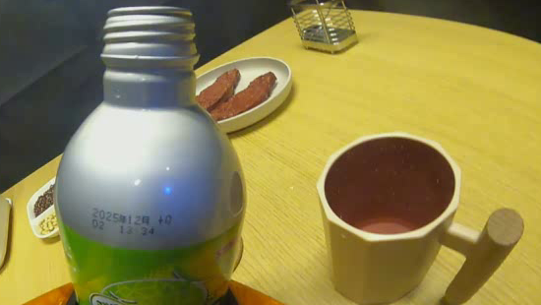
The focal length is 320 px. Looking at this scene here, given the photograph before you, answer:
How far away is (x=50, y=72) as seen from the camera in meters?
0.532

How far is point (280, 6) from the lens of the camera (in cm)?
85.5

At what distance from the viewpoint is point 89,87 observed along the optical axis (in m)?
0.597

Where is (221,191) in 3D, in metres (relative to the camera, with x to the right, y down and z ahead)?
(-0.014, 0.013, 0.091)

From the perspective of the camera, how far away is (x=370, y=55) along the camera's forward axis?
1.707 feet

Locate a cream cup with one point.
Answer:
(389, 216)

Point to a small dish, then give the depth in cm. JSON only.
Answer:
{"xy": [44, 207], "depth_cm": 35.8}

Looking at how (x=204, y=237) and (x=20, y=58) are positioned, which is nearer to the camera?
(x=204, y=237)

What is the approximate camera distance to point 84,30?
0.553m

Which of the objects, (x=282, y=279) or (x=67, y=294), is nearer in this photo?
(x=67, y=294)

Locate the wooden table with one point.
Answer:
[477,89]

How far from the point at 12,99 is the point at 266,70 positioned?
1.684 feet

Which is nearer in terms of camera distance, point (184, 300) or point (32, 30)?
point (184, 300)

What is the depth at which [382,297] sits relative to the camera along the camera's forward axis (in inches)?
7.95

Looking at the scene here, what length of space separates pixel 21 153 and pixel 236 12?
2.187 ft

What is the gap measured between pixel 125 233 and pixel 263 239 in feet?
0.725

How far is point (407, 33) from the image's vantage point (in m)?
0.555

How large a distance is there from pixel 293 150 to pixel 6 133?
1.895ft

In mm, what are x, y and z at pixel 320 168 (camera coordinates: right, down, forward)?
(54, 19, 344)

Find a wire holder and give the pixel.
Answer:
[322, 22]

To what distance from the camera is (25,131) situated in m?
0.529
